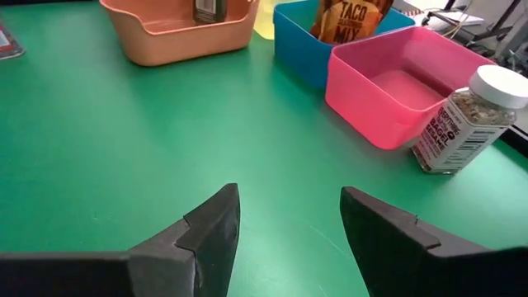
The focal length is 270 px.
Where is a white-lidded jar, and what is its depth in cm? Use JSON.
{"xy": [475, 116], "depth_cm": 23.0}
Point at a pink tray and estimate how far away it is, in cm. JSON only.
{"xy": [397, 70], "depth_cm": 41.8}
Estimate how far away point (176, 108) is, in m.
0.31
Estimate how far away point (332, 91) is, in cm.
32.8
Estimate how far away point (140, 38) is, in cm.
31.8
